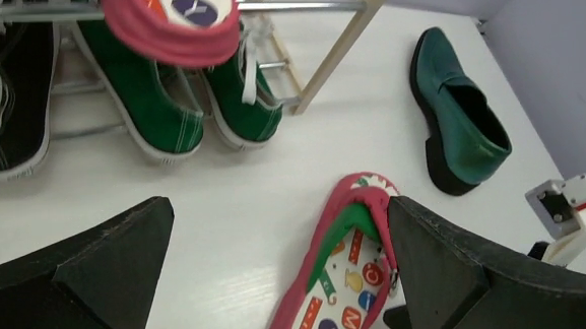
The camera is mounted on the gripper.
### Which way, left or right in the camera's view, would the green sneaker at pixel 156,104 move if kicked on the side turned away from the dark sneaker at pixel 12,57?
left

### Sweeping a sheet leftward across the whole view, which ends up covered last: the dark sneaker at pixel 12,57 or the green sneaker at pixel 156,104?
the dark sneaker

